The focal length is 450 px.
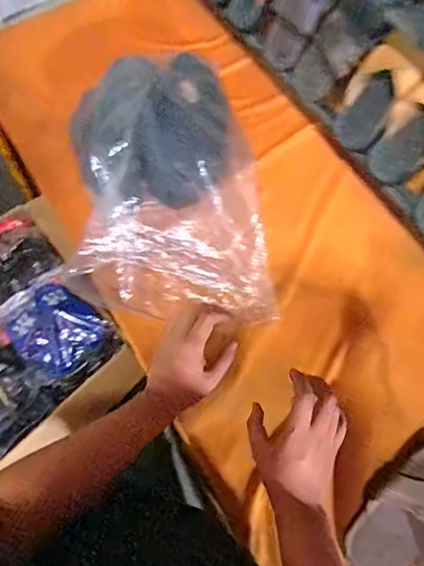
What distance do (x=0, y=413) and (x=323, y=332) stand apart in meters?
0.764

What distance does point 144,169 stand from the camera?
675mm

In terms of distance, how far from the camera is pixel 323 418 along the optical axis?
1.838 ft

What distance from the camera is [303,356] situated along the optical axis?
76.6 cm

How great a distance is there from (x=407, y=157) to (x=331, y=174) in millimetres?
148

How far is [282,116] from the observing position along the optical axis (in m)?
0.935

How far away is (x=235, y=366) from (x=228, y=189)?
30.5cm

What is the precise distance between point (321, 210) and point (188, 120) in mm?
294

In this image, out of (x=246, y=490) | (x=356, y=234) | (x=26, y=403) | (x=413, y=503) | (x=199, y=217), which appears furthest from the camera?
(x=26, y=403)

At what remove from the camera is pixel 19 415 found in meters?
1.073

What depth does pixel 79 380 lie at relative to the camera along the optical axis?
1125mm

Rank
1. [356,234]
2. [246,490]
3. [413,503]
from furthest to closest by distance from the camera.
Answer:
[356,234] > [246,490] > [413,503]

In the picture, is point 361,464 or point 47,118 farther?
point 47,118

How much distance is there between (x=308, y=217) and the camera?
0.834 meters

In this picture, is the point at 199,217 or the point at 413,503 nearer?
the point at 413,503

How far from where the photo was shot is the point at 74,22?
1051 millimetres

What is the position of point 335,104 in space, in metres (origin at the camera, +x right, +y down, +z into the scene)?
(0.208, -0.301, 0.756)

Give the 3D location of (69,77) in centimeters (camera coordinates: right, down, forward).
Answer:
(-35.6, -51.1, 110.2)

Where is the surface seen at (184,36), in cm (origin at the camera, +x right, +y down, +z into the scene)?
(-6.9, -62.4, 111.9)

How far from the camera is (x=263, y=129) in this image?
0.903m

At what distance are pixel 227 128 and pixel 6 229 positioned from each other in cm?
78.0

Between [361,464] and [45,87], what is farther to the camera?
[45,87]

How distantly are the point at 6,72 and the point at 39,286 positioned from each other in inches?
20.12
